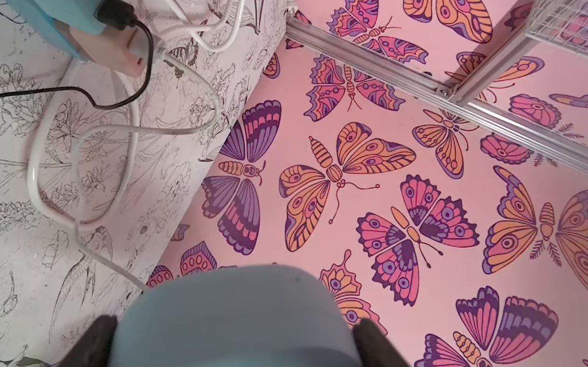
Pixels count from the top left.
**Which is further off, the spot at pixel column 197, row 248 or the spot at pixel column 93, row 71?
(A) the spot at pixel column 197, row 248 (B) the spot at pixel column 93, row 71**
(A)

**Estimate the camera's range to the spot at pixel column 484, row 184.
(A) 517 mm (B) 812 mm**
(B)

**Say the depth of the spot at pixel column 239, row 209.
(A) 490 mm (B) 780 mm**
(B)

